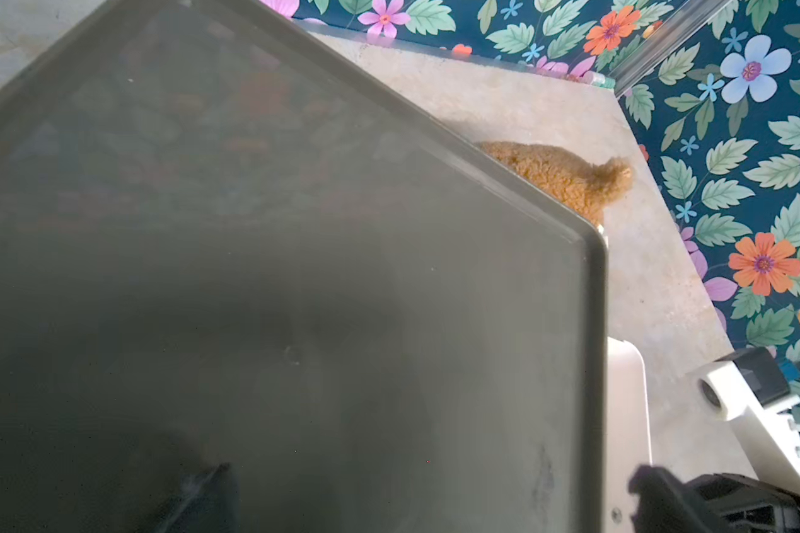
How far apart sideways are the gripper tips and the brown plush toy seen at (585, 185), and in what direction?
right by 11.3 centimeters
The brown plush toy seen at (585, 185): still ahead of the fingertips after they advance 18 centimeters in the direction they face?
yes
